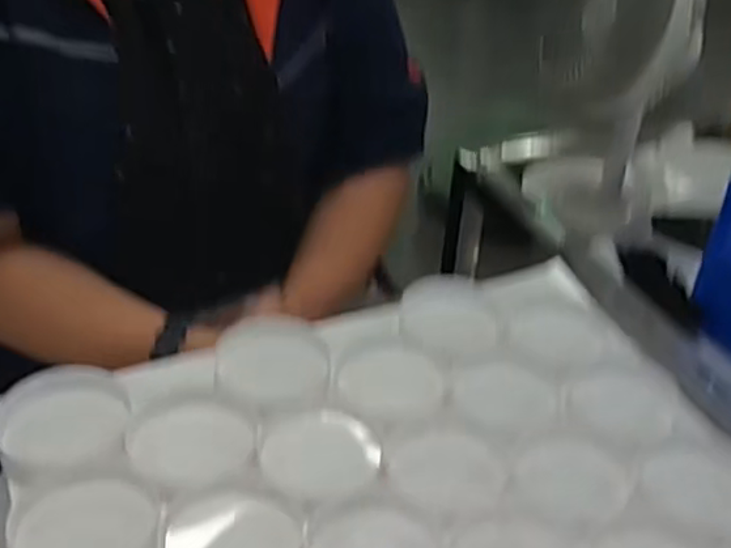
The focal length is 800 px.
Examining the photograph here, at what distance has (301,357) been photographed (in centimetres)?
55.6

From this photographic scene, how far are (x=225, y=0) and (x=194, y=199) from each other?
154mm

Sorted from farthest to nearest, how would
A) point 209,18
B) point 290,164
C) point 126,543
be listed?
1. point 290,164
2. point 209,18
3. point 126,543

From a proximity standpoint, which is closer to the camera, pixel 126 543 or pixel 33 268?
pixel 126 543

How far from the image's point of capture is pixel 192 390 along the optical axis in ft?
1.75

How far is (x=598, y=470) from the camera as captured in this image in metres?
0.49

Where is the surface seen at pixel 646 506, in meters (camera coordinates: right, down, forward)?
(0.173, 0.143, 0.465)

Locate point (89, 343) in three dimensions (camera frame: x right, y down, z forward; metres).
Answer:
(-0.228, 0.061, 0.691)

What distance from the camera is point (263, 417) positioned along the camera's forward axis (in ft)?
1.68

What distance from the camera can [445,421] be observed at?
52.5cm

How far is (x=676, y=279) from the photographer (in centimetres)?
74.2

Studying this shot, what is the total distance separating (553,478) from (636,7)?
423mm

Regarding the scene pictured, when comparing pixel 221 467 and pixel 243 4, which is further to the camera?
pixel 243 4

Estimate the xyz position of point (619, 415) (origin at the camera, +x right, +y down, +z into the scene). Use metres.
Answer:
(0.175, 0.098, 0.531)

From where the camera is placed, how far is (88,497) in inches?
17.99

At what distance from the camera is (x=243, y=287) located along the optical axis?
2.421 ft

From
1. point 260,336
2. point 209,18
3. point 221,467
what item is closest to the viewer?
point 221,467

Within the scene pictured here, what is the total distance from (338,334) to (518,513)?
0.610 feet

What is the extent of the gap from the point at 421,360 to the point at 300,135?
0.27 meters

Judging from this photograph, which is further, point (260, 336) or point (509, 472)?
point (260, 336)

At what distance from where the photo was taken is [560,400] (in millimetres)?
543

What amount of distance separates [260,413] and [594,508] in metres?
0.22

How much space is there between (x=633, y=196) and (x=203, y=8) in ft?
1.57
